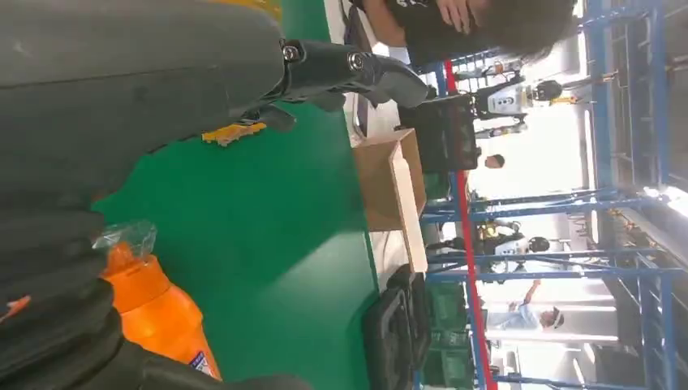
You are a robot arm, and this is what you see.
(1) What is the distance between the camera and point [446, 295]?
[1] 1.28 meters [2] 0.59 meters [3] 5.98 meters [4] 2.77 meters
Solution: 4
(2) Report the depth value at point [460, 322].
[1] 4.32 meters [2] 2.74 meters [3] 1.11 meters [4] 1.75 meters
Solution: 2
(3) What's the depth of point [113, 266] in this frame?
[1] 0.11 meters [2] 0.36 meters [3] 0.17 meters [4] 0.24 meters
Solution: 4
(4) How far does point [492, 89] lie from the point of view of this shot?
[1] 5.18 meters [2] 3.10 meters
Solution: 2
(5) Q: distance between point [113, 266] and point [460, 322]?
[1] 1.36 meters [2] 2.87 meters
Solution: 2
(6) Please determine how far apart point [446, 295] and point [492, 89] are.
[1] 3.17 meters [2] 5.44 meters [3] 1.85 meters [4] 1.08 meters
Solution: 3
